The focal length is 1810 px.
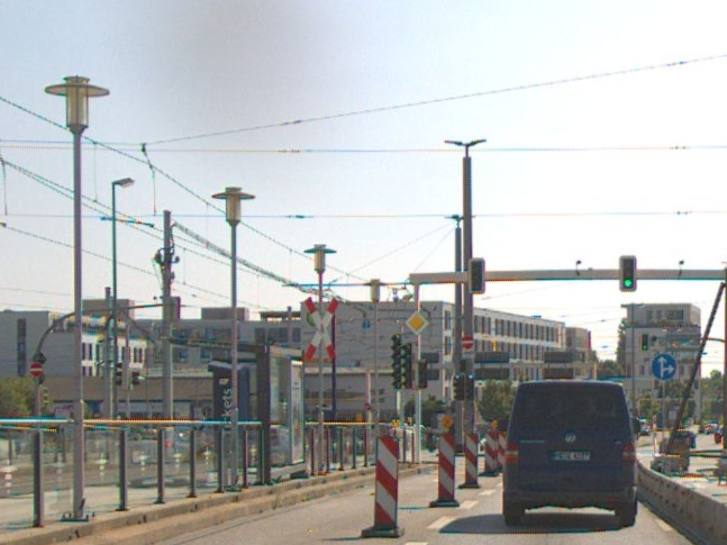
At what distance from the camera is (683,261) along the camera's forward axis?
5556 cm

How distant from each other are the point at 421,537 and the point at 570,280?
1364 inches

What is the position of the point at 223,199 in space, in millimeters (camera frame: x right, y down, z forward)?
(-2189, -1084, 29144)

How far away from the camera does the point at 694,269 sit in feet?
183

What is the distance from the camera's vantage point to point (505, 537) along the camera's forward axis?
2219cm

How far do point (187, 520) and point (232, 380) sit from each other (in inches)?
303

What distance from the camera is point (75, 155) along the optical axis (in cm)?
1993

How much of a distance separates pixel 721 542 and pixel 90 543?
7200mm

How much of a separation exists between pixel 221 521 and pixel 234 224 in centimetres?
557

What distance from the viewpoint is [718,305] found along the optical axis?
5563 cm

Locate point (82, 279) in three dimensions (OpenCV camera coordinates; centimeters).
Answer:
(-299, 8, 2001)

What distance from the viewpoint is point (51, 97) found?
20092 mm

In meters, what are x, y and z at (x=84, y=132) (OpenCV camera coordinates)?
(-2.95, -1.42, 20.04)

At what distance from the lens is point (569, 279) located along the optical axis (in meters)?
56.2

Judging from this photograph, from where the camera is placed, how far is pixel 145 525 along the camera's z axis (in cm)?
2168

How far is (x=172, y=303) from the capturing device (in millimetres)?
77562
